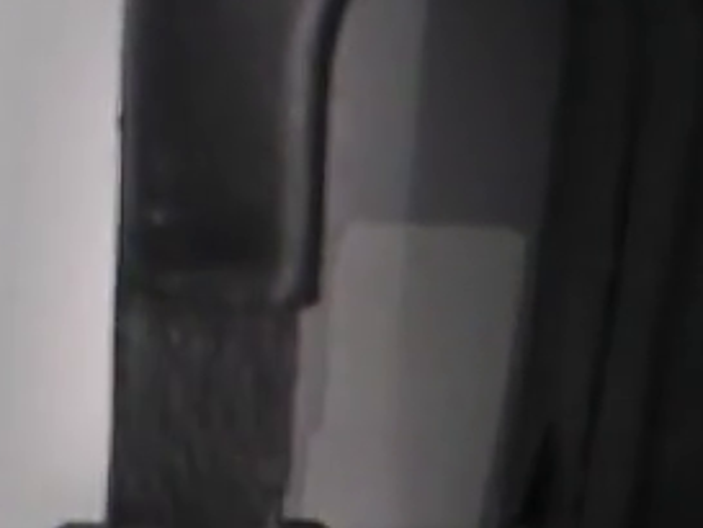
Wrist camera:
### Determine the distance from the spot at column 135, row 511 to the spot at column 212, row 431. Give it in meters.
They're about 0.009 meters apart.

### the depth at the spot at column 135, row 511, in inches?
Estimated at 3.9 inches.

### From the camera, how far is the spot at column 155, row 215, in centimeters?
Depth: 9.3 centimeters.

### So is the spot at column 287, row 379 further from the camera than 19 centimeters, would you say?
no

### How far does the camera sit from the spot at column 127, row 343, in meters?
Approximately 0.095 meters.

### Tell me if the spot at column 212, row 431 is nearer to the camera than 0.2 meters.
yes

